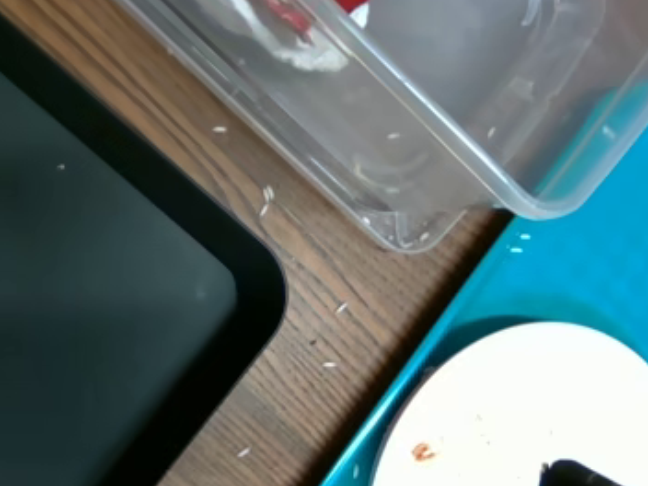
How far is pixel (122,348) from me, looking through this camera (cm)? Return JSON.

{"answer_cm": 24.4}

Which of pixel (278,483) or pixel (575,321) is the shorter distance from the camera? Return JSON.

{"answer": "pixel (278,483)"}

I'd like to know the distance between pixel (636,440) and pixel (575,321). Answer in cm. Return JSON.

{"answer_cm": 6.7}

